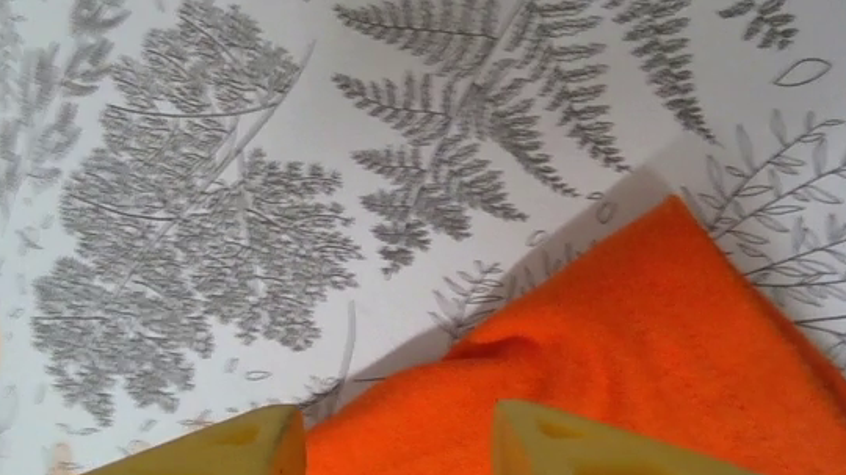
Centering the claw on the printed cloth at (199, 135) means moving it 0.058 m left and 0.011 m up.
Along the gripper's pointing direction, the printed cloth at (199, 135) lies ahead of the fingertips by 0.106 m.
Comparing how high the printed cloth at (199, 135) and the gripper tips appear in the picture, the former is higher.
